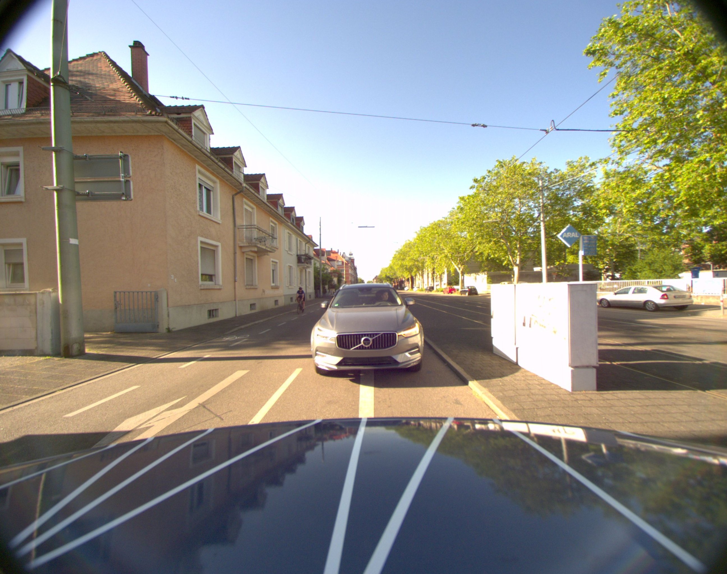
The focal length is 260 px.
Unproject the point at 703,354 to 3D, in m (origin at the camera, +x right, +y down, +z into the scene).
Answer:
(6.96, 1.33, 5.24)

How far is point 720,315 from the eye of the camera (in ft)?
37.3

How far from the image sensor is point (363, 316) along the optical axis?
4.87 meters

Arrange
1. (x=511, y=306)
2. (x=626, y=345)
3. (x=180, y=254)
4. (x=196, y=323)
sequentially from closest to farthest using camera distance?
(x=511, y=306) → (x=626, y=345) → (x=180, y=254) → (x=196, y=323)

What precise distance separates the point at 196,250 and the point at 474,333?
11.4m

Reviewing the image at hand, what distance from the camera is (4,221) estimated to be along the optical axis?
30.2ft

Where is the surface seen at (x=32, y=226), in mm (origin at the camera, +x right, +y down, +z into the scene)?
(-11967, -2269, 9203)

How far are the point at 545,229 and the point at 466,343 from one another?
90.6 feet

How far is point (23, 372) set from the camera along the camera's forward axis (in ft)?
17.1

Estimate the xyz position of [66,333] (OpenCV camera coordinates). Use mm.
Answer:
(-6791, 979, 5799)

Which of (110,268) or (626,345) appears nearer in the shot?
(626,345)

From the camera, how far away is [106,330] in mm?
9219

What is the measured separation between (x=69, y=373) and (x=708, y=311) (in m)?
24.8

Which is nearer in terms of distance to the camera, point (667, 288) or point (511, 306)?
point (511, 306)

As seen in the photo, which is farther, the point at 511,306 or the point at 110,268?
the point at 110,268

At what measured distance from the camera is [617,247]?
48120mm

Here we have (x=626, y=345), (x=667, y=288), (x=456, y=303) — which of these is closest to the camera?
(x=626, y=345)

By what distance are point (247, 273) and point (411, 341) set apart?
47.7ft

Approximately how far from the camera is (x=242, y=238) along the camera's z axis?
49.0 ft

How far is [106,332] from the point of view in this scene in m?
9.24

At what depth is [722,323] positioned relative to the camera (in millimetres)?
9858

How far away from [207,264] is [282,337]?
19.8ft

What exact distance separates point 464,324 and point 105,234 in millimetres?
13665
